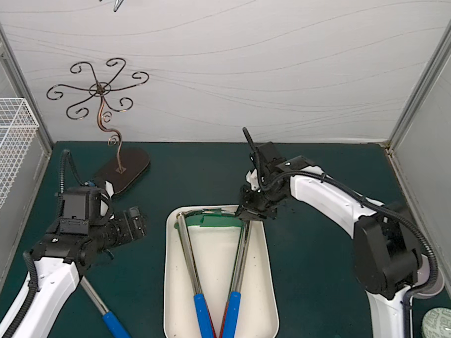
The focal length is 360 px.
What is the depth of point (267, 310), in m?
0.88
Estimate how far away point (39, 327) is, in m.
0.47
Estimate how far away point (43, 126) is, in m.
1.18
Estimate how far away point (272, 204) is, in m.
0.83
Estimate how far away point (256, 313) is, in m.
0.88
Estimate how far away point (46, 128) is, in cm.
119.8
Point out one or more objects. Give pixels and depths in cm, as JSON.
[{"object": "bronze scroll jewelry stand", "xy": [111, 81], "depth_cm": 94.8}]
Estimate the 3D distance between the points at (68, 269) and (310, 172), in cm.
45.9
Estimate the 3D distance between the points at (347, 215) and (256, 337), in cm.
41.6
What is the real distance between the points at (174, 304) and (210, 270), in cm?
12.4
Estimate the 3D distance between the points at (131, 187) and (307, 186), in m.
0.61
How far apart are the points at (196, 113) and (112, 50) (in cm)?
31.6
